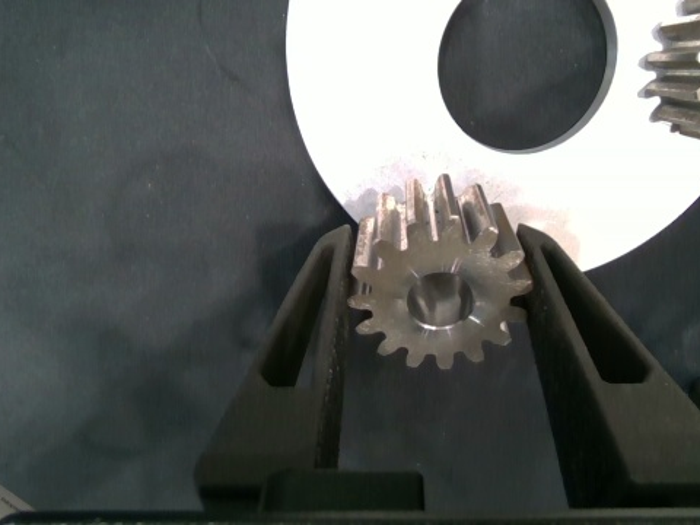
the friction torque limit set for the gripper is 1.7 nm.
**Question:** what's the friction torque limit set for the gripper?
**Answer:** it's set to 1.7 nm.

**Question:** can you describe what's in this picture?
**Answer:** a gripper's two black fingers are around a metal gear over a dark surface, with a flat white disc with a round hole behind it and part of another toothed metal piece at the right edge.

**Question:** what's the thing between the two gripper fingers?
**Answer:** it's a metal gear with a hole through its center.

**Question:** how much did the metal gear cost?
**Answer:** i can't tell what the gear cost from a photo.

**Question:** What's the distance from my viewpoint to the flat white disc at 352,118? No need to be exact.
**Answer:** About 14 cm.

